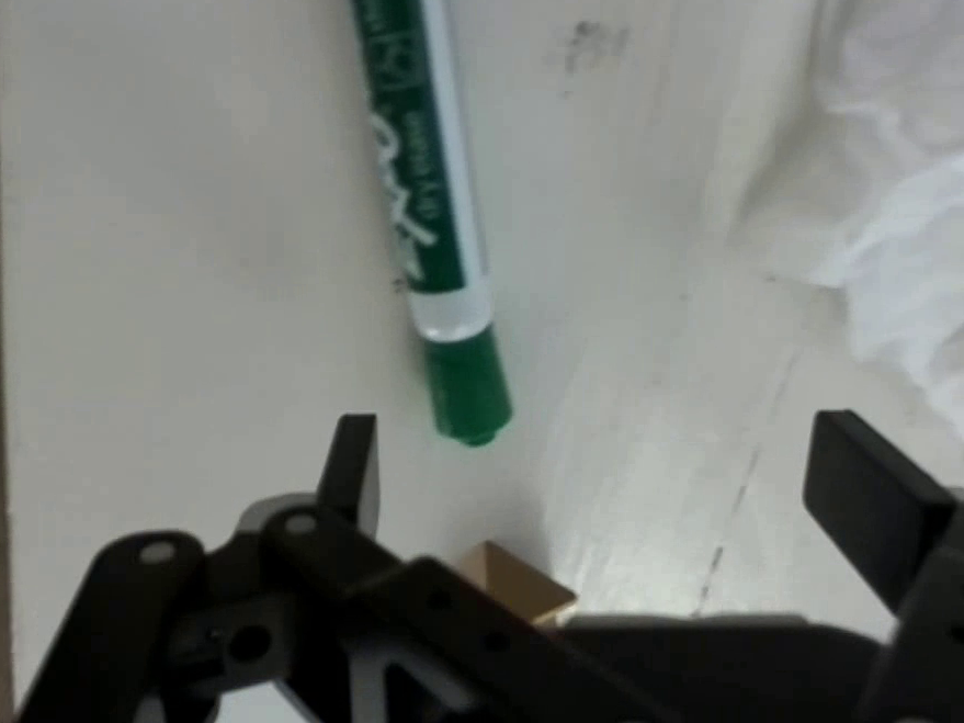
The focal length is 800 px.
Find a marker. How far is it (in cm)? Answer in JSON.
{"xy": [444, 304], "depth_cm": 16.5}
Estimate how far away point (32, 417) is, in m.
0.186
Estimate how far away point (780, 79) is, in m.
0.170
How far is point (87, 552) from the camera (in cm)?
20.3
